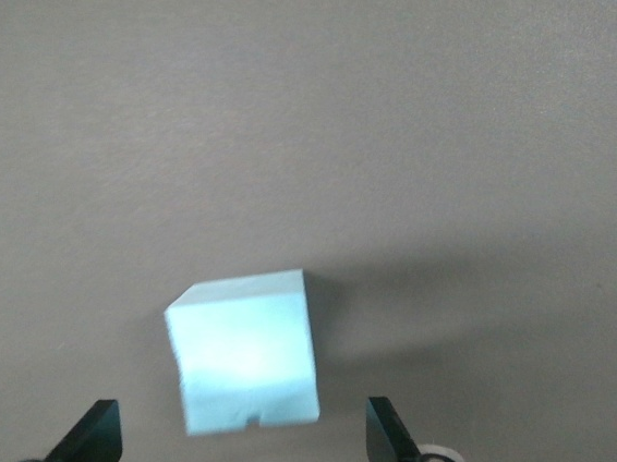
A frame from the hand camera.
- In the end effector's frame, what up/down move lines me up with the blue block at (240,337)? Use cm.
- Up by 2.8 cm.
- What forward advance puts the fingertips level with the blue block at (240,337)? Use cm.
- Approx. 2.6 cm.
